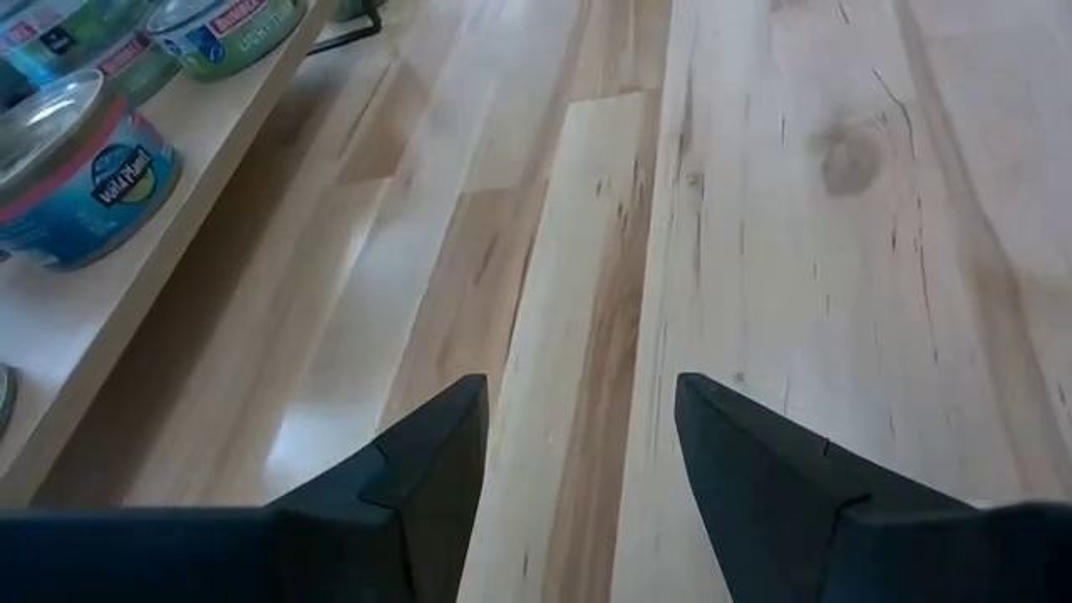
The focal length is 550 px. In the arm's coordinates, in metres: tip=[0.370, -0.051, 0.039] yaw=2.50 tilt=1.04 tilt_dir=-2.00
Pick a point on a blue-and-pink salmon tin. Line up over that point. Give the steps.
Blue-and-pink salmon tin: at (91, 166)
Going straight down, the gripper lands at: (641, 483)
Gap right in the image ≈ -0.193 m
Gap up in the image ≈ 0.126 m
Image right, in the arm's axes = (cos(yaw), sin(yaw)) = (cos(2.50), sin(2.50)) = (-0.801, 0.598)
Image up, in the arm's axes = (-sin(yaw), cos(yaw)) = (-0.598, -0.801)
Move = gap right × image right + gap up × image up = -0.193 × (-0.801, 0.598) + 0.126 × (-0.598, -0.801) = (0.079, -0.216) m
Target = tip + move = (0.370, -0.051) + (0.079, -0.216) = (0.449, -0.267) m
Length of the move = √(0.079² + (-0.216)²) = 0.230 m
Already lined up (within 0.02 m)? 0.230 ≥ 0.02, so no
